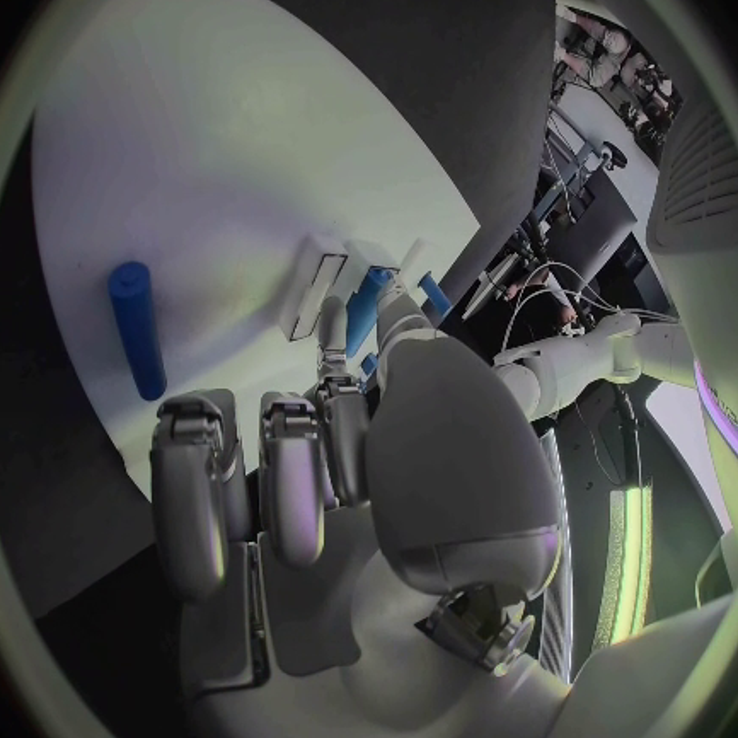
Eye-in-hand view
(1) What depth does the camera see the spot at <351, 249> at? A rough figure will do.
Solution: 13 cm
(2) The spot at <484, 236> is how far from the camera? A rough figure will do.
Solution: 36 cm
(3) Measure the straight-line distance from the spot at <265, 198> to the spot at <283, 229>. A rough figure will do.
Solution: 2 cm
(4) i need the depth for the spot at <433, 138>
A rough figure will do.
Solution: 11 cm
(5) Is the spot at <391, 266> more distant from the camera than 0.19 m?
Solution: No
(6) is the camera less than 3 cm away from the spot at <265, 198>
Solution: No
